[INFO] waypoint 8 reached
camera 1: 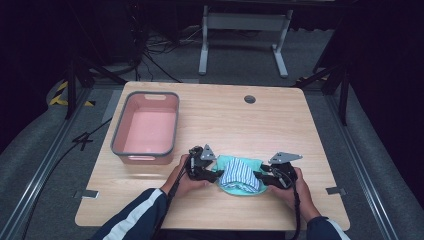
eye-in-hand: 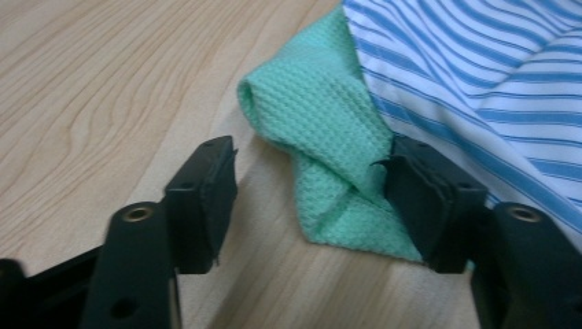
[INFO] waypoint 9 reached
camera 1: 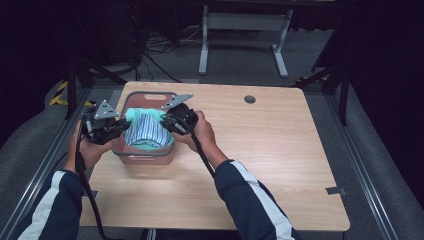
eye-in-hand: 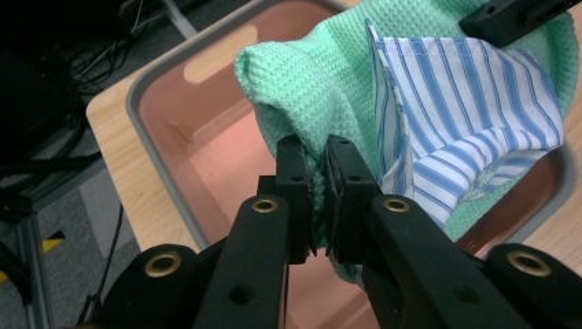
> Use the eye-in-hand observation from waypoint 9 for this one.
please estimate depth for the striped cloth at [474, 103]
The depth is 0.124 m.
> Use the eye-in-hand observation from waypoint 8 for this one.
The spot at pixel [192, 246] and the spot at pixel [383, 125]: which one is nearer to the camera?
The spot at pixel [192, 246] is in front.
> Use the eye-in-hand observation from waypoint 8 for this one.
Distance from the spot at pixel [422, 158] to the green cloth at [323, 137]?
0.028 m
